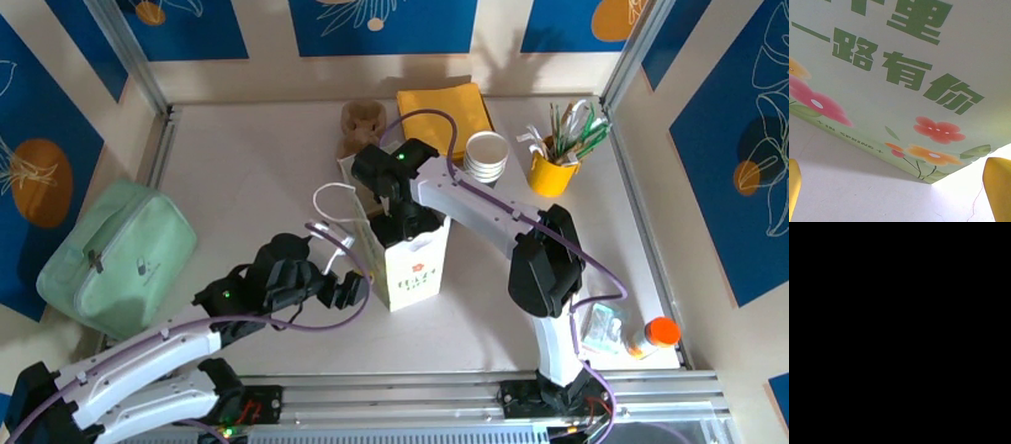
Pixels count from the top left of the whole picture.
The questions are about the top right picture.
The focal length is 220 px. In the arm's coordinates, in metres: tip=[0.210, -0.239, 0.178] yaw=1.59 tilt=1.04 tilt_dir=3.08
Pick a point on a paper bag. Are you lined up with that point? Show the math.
Paper bag: at (893, 38)
Spot straight below the gripper: (871, 207)
Offset right in the picture ≈ -0.004 m
Offset up in the picture ≈ 0.037 m
Picture right, in the arm's axes = (cos(yaw), sin(yaw)) = (cos(1.59), sin(1.59)) = (-0.019, 1.000)
Picture up, in the arm's axes = (-sin(yaw), cos(yaw)) = (-1.000, -0.019)
Move = offset right × picture right + offset up × picture up = -0.004 × (-0.019, 1.000) + 0.037 × (-1.000, -0.019) = (-0.037, -0.005) m
Target = tip + move = (0.210, -0.239) + (-0.037, -0.005) = (0.173, -0.244) m
Length of the move = √((-0.037)² + (-0.005)²) = 0.037 m
Lined up (within 0.02 m)? 0.037 ≥ 0.02, so no
